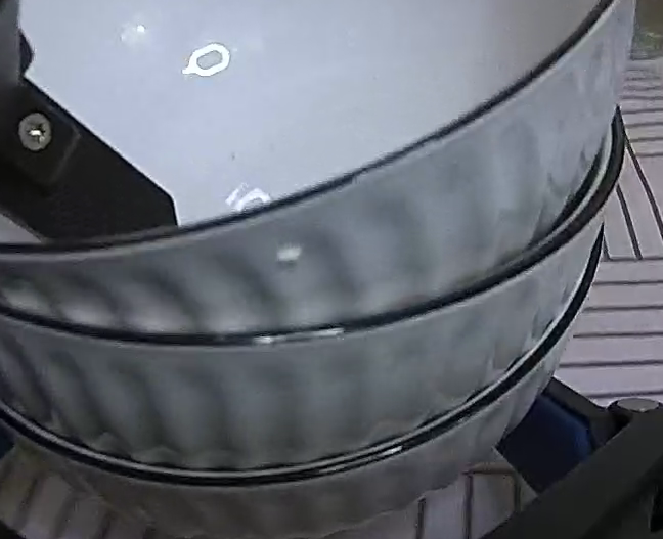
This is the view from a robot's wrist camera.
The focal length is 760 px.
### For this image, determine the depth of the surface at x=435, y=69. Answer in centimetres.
14.0

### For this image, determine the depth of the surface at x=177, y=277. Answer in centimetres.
6.5

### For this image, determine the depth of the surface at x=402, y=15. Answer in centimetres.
14.2

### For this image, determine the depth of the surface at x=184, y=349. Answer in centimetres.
6.9

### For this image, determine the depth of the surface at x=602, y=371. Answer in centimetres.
18.2

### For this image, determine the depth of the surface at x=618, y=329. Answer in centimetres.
19.4

